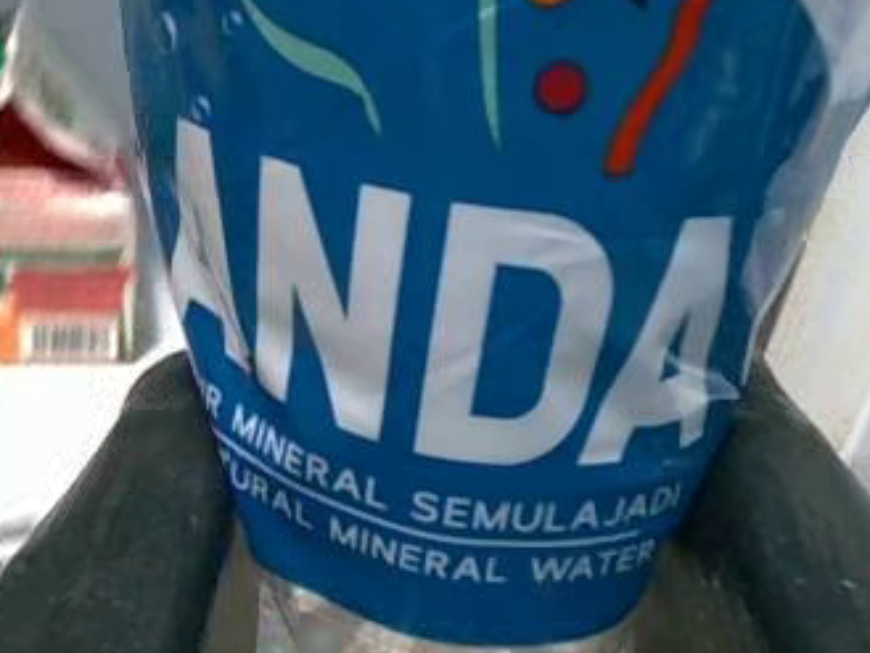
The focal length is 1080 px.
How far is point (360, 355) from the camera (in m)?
0.063
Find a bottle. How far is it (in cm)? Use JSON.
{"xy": [456, 30], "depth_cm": 5.6}
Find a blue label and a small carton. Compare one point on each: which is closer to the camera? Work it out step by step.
Blue label: pixel (479, 99), depth ≈ 5.7 cm
Small carton: pixel (19, 204), depth ≈ 33.1 cm
Depths: 5.7 < 33.1
Closer to the camera: blue label
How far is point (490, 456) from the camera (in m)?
0.063
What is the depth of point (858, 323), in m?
0.285
